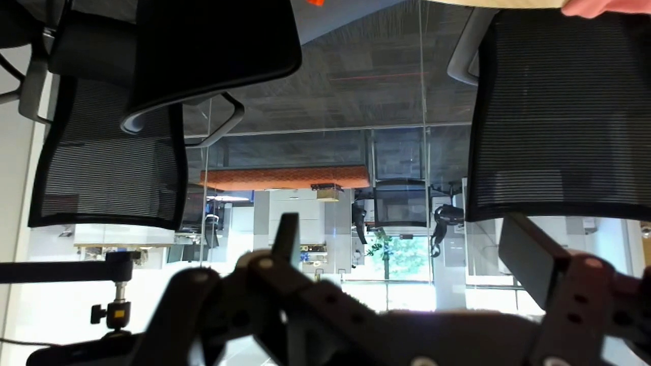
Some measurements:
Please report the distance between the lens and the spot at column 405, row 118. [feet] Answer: 11.5 ft
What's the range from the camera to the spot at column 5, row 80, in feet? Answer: 4.5 ft
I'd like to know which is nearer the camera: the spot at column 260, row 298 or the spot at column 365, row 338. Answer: the spot at column 365, row 338
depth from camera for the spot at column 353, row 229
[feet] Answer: 16.9 ft
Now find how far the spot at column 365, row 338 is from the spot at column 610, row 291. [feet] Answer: 0.2 ft
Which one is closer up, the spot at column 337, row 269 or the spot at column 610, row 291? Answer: the spot at column 610, row 291
